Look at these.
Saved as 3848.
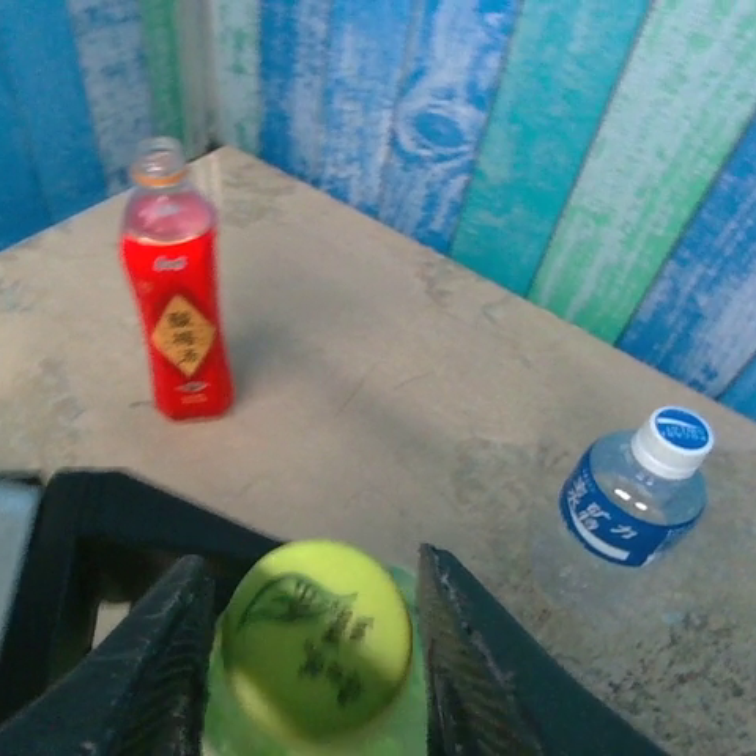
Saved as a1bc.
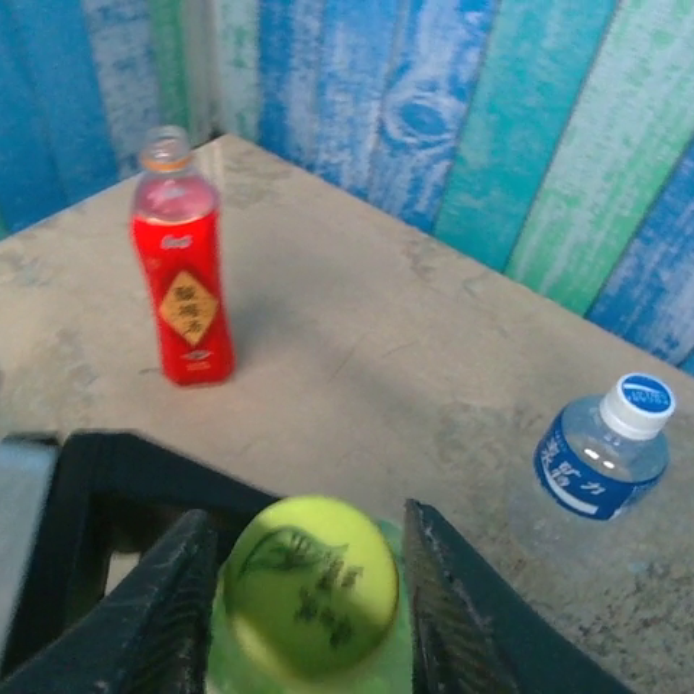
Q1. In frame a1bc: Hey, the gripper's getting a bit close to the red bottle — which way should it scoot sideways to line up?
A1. Left

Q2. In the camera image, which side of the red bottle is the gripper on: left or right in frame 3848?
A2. Right

